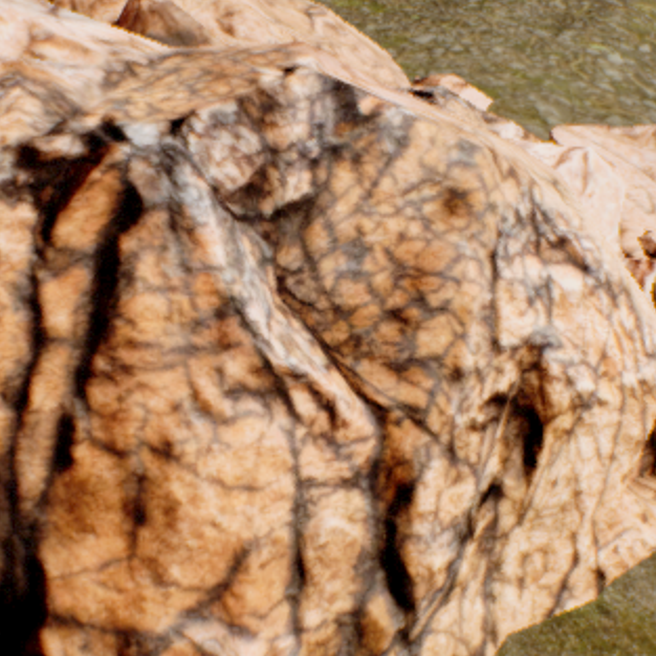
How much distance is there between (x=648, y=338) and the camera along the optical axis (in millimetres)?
10841

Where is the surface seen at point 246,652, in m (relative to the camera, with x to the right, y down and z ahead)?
(-0.90, 3.57, 7.49)

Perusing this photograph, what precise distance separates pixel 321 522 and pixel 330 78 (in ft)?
19.5

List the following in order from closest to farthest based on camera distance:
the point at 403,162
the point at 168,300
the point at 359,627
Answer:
the point at 168,300, the point at 359,627, the point at 403,162

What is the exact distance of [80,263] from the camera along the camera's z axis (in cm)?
781

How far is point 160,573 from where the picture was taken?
754cm

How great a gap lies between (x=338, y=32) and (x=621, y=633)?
72.5 ft

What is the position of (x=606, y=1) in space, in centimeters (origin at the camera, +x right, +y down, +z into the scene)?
(1507, -1769, 3567)

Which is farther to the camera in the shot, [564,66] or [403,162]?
[564,66]

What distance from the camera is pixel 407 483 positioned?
8.08m

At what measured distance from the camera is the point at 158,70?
32.2ft

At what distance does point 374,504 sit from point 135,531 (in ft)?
9.00

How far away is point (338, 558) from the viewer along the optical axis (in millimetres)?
8076

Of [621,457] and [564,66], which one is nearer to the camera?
[621,457]

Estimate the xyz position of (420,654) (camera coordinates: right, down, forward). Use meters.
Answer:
(1.21, 4.26, 8.85)

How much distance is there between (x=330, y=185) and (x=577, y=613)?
291 inches

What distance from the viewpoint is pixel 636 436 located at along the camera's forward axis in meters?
10.4

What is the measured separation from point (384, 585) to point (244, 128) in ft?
19.8

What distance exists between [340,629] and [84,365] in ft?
14.4

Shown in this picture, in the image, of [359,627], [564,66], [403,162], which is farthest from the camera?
[564,66]

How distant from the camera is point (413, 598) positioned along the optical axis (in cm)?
824

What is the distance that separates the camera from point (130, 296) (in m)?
7.58

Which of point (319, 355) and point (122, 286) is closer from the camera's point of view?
point (122, 286)
